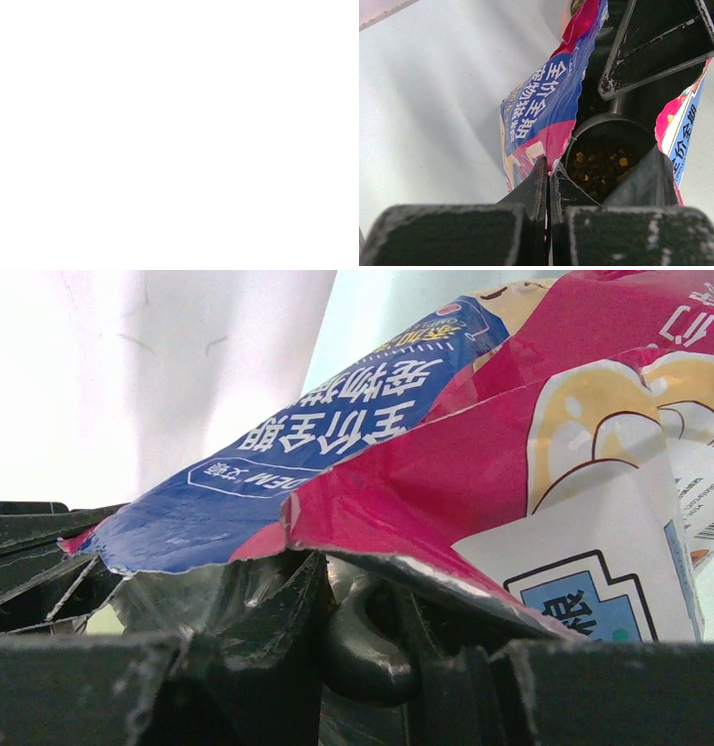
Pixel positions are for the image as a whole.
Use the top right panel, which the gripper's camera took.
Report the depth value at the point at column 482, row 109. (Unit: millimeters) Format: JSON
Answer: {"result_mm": 470}
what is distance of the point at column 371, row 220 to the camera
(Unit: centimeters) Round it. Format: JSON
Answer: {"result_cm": 45}
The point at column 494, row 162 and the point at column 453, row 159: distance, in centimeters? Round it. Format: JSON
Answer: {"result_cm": 8}
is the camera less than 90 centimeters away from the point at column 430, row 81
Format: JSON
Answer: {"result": true}
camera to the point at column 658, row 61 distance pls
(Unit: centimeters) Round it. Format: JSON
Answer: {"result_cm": 15}
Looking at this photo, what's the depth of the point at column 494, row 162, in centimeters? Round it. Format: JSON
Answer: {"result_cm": 44}
